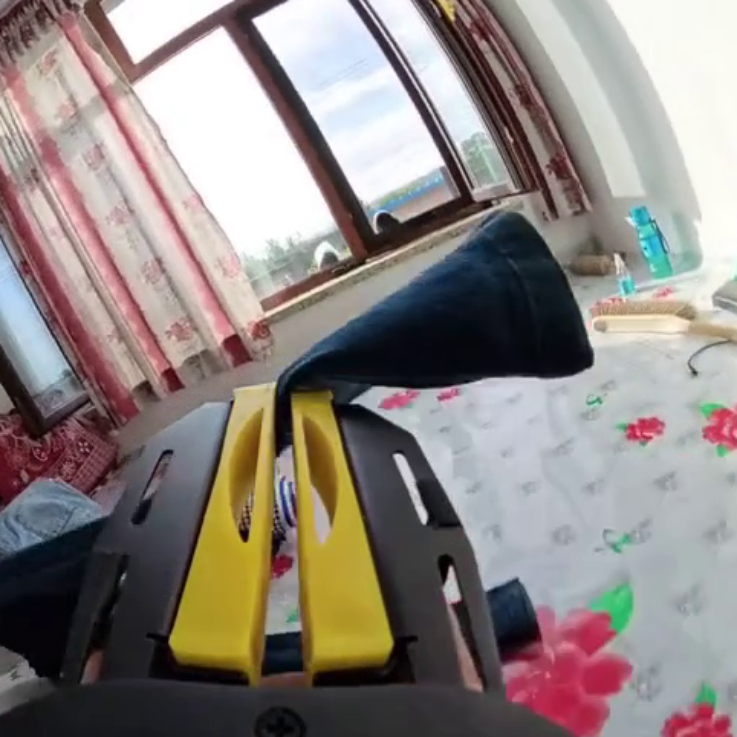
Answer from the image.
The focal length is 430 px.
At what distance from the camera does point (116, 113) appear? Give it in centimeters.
177
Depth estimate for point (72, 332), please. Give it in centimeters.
208
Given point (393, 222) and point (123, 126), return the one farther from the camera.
point (393, 222)
